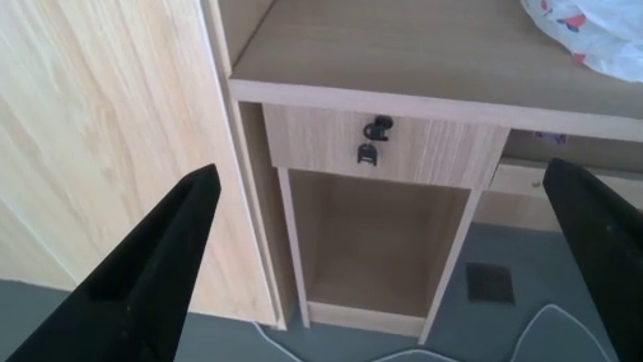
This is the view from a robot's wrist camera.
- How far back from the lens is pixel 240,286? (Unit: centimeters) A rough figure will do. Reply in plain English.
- The camera sees pixel 240,286 at a depth of 79 cm.
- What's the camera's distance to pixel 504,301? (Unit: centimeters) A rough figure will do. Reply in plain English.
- In camera coordinates, pixel 504,301 has a depth of 97 cm.
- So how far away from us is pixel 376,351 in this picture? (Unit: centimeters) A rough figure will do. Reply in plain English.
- In this image, the depth of pixel 376,351 is roughly 91 cm.
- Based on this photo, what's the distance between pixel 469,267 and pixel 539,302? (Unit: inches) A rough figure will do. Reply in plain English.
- The direct distance between pixel 469,267 and pixel 539,302 works out to 7 in.
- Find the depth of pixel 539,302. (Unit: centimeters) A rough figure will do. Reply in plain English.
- From the lens, pixel 539,302 is about 97 cm away.
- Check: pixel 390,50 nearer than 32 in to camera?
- Yes.
